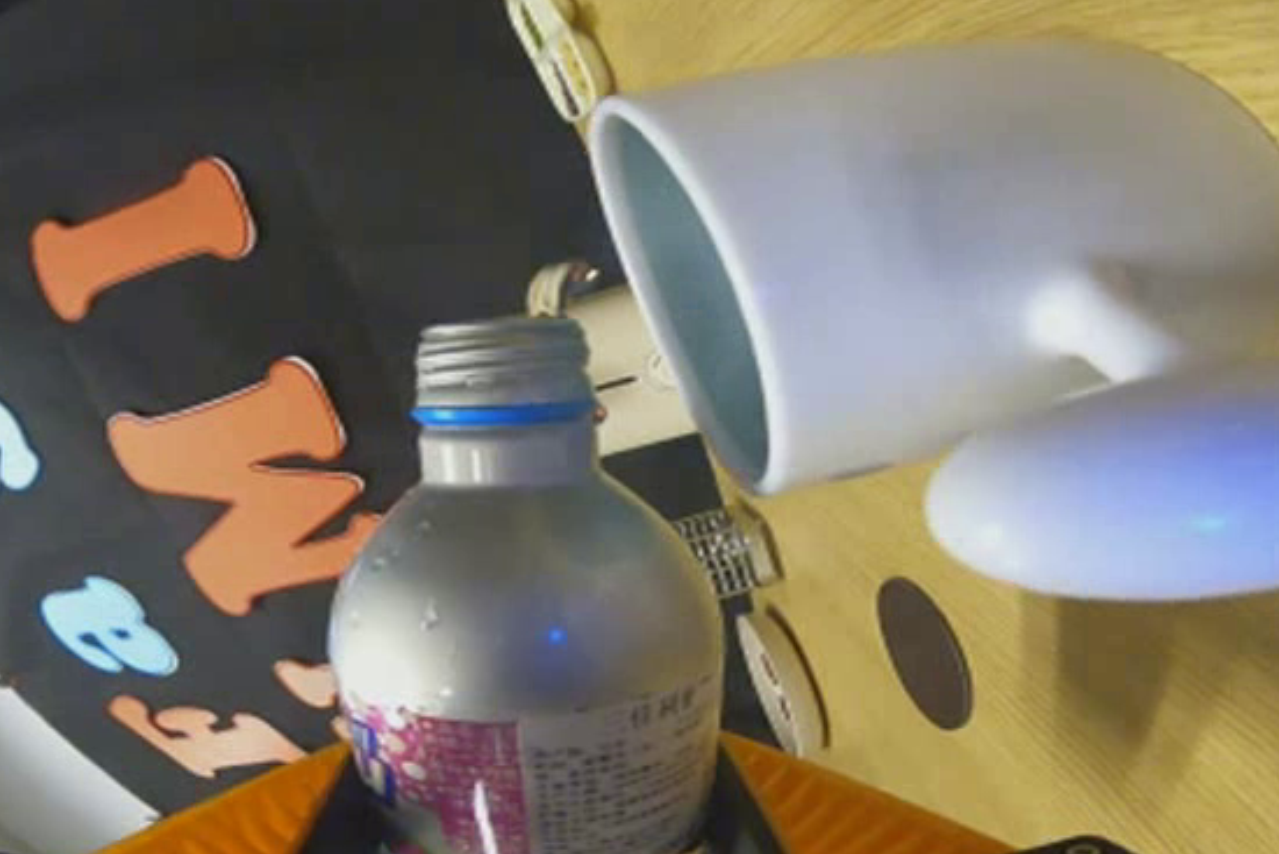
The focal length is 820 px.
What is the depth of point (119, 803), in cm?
111.2
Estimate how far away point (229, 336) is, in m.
0.66
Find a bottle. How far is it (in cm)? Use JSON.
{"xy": [529, 608], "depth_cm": 9.9}
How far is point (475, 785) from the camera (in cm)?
10.1
